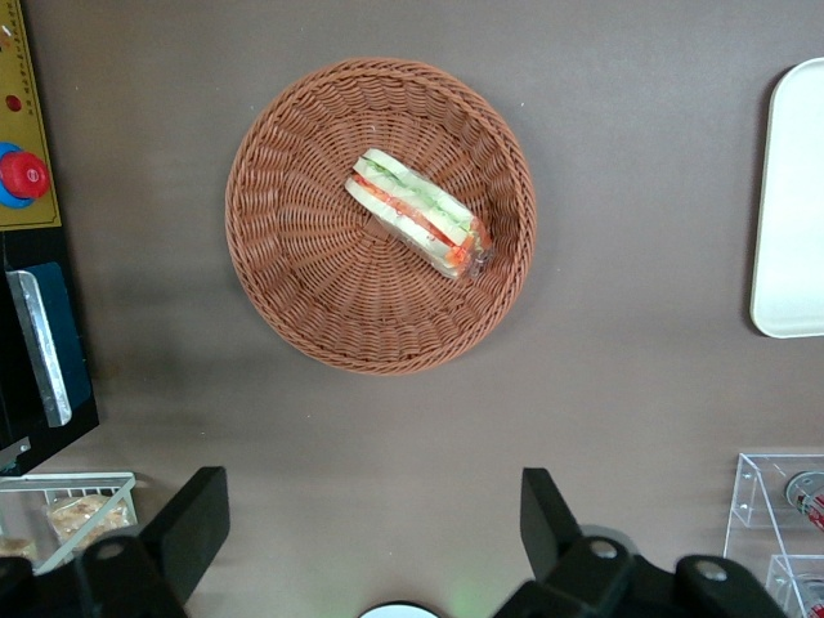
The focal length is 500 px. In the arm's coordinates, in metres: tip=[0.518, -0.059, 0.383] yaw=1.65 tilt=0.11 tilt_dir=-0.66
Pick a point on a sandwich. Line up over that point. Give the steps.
Sandwich: at (421, 214)
Where the gripper would land: (428, 278)
Error right in the picture ~ 0.000 m
Error up in the picture ~ 0.070 m
Picture right, in the arm's axes = (cos(yaw), sin(yaw)) = (cos(1.65), sin(1.65)) = (-0.079, 0.997)
Picture up, in the arm's axes = (-sin(yaw), cos(yaw)) = (-0.997, -0.079)
Move = error right * picture right + error up * picture up = 0.000 * (-0.079, 0.997) + 0.070 * (-0.997, -0.079) = (-0.070, -0.006) m
Target = tip + move = (0.518, -0.059) + (-0.070, -0.006) = (0.448, -0.065) m
Distance to move = sqrt((-0.070)**2 + (-0.006)**2) = 0.070 m
Lined up before the move (within 0.02 m)? 0.070 >= 0.02, so no
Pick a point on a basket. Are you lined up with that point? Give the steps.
Basket: at (298, 276)
Where the gripper would land: (428, 278)
Error right in the picture ~ -0.137 m
Error up in the picture ~ 0.003 m
Picture right, in the arm's axes = (cos(yaw), sin(yaw)) = (cos(1.65), sin(1.65)) = (-0.079, 0.997)
Picture up, in the arm's axes = (-sin(yaw), cos(yaw)) = (-0.997, -0.079)
Move = error right * picture right + error up * picture up = -0.137 * (-0.079, 0.997) + 0.003 * (-0.997, -0.079) = (0.008, -0.137) m
Target = tip + move = (0.518, -0.059) + (0.008, -0.137) = (0.526, -0.196) m
Distance to move = sqrt(0.008**2 + (-0.137)**2) = 0.137 m
Lined up (within 0.02 m)? 0.137 >= 0.02, so no
